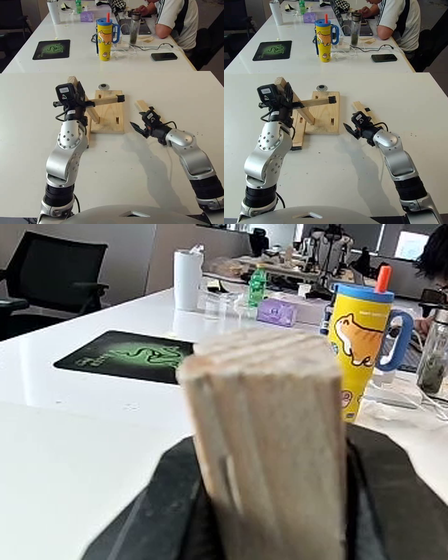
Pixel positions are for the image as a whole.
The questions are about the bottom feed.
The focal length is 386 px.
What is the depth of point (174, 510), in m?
0.061
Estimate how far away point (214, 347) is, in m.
0.070
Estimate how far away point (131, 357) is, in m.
0.732
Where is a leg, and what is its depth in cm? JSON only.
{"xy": [276, 497], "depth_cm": 6.6}
